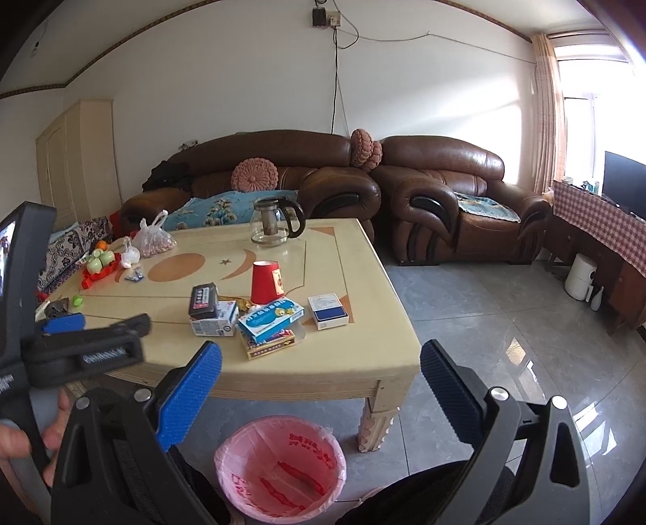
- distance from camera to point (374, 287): 583 millimeters.
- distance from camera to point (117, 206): 2156 millimeters.
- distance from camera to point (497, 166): 1792 millimeters.
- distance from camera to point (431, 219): 1437 millimeters.
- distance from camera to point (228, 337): 440 millimeters.
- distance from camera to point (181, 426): 73 millimeters.
